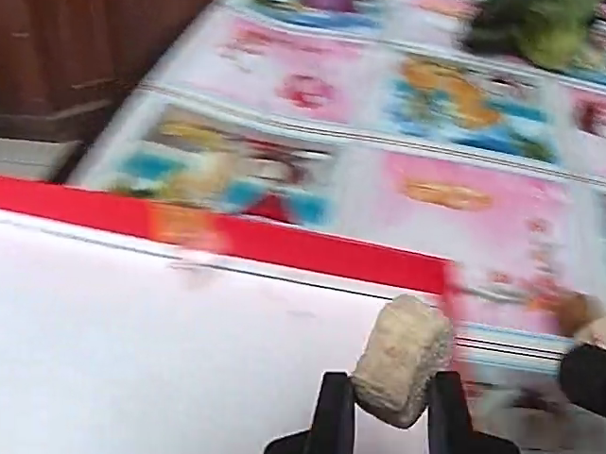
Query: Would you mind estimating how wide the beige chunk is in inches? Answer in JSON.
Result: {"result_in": 0.6}
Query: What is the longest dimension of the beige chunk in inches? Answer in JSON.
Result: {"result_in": 1.0}
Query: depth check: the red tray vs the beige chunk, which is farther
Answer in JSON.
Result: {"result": "red tray"}
